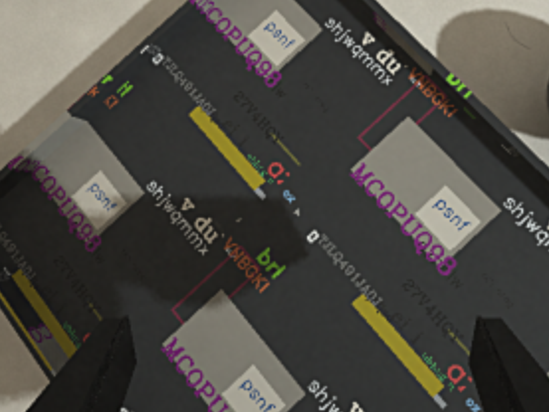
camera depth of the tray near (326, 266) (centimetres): 19
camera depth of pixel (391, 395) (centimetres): 19
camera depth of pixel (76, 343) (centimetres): 21
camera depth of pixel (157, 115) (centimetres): 20
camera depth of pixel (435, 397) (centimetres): 18
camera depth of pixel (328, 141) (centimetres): 19
